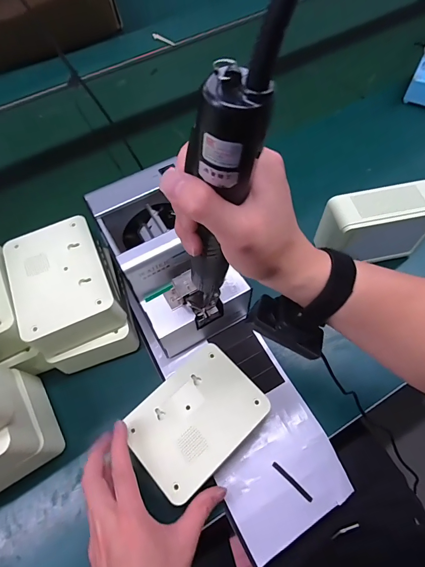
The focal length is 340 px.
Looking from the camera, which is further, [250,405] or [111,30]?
[111,30]

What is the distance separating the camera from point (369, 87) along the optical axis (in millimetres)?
700

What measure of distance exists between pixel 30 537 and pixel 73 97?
0.759 m

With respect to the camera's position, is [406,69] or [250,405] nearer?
[250,405]

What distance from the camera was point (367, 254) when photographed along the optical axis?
18.80 inches

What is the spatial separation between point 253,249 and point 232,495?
29.9 cm

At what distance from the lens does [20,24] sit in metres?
0.737

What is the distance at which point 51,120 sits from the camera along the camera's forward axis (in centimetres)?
74.6

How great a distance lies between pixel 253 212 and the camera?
0.220 m

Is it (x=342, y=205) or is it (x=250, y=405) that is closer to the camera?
(x=250, y=405)

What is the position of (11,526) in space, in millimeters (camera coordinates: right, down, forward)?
(-218, 264, 372)

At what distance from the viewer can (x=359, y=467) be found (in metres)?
0.490

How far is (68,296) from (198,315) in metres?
0.146

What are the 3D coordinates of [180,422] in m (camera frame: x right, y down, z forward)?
(-0.035, 0.148, 0.365)

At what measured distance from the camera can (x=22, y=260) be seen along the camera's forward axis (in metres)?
0.397

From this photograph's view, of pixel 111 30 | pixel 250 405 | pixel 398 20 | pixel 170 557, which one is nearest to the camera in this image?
pixel 170 557

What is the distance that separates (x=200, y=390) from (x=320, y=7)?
39.36 inches

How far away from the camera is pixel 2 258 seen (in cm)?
40.8

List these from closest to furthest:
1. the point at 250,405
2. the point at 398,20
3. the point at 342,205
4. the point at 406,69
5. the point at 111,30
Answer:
the point at 250,405 → the point at 342,205 → the point at 406,69 → the point at 111,30 → the point at 398,20

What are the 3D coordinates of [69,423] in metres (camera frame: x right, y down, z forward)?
(-0.179, 0.175, 0.429)

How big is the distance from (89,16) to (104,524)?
966 millimetres

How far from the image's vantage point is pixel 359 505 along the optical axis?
0.462 metres
